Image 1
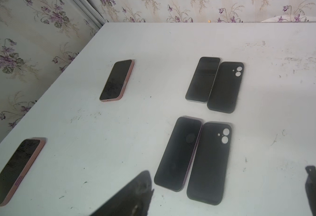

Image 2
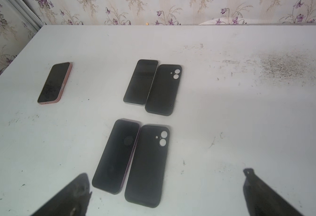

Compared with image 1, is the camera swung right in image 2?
yes
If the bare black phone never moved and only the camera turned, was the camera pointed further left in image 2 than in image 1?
no
